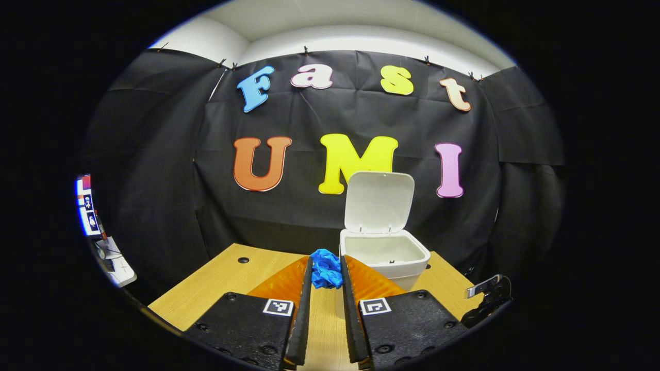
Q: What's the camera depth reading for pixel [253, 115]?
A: 66.6 centimetres
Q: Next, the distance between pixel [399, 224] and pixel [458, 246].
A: 65.7 centimetres
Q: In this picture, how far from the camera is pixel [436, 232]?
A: 67.8 centimetres
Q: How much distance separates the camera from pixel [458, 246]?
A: 67.2 centimetres
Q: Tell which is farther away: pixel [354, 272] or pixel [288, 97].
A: pixel [288, 97]
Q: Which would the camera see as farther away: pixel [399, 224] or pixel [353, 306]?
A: pixel [399, 224]
